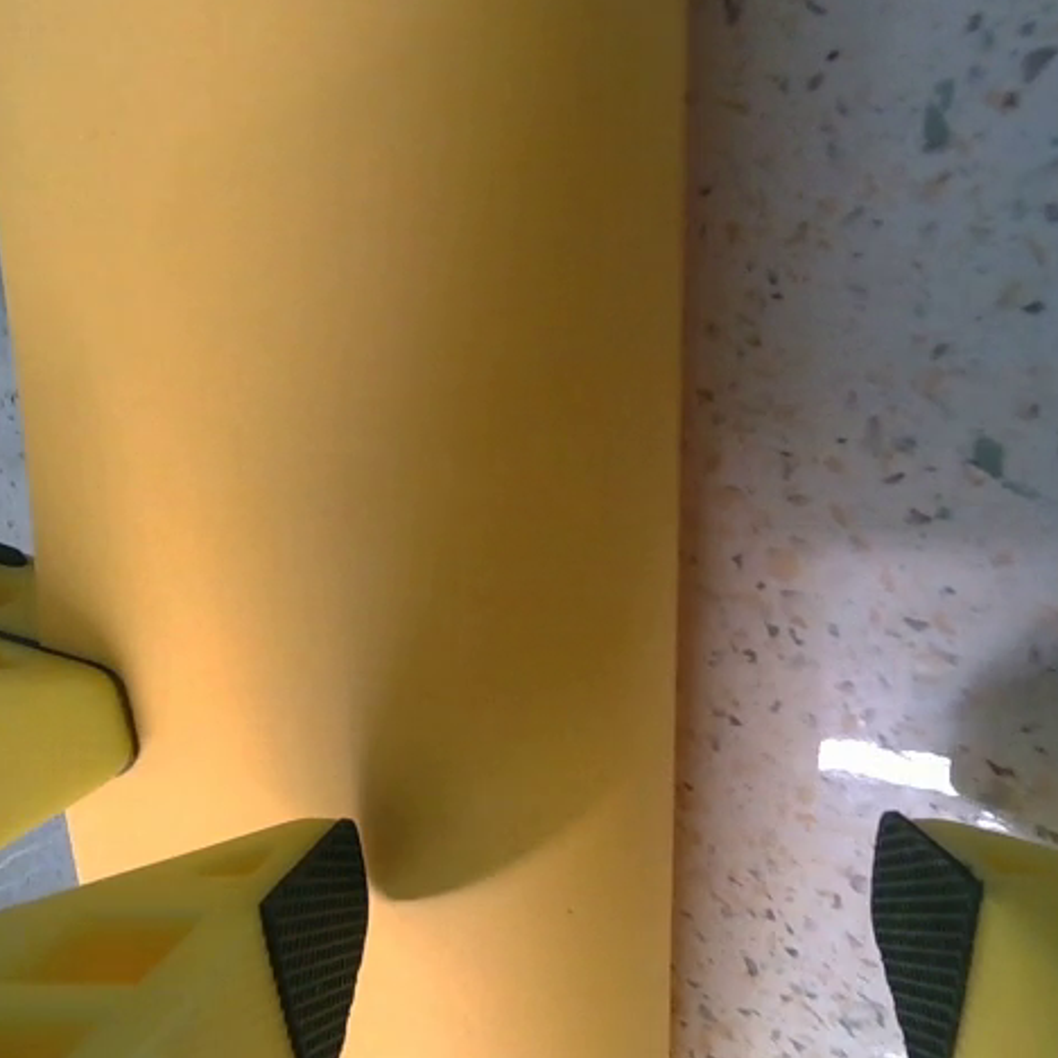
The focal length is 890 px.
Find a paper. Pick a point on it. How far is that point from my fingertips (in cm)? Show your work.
Where the fingertips would meet: at (620, 862), depth ≈ 9.3 cm
Paper: at (333, 387), depth ≈ 8.1 cm
Ahead = object depth − fingertip depth = 8.1 − 9.3 = -1.2 cm
Right of the fingertips ≈ -2.6 cm
Down from the fingertips ≈ -4.8 cm
Distance = √(ahead² + right² + down²) = √((-1.2)² + (-2.6)² + (-4.8)²) = 5.6 cm
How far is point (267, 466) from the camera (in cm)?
8.5
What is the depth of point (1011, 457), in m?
0.086
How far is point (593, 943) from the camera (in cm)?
10.5
